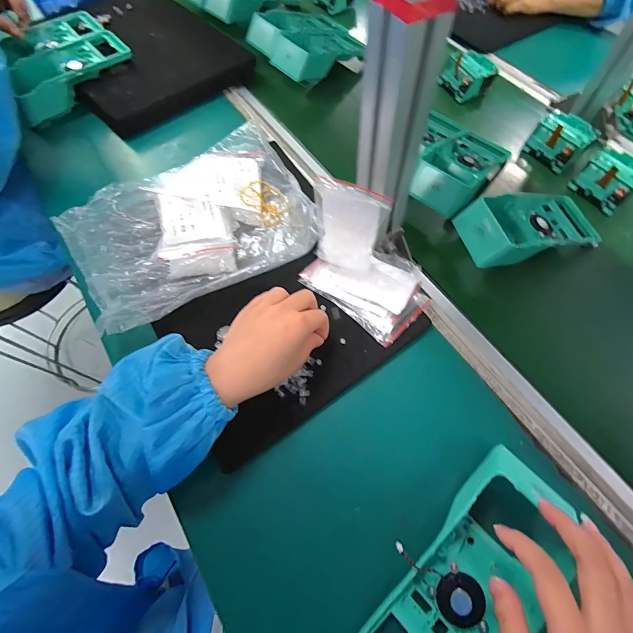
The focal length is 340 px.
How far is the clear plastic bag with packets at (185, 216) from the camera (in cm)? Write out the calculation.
Edge pixels: (79, 271), (295, 177)
Actual size: about 27.8 cm
Size in the image = sqrt((295 - 79)^2 + (271 - 177)^2) = 236 px
Depth = focal length * actual size / size in the image = 340 * 27.8 / 236 = 40.1 cm
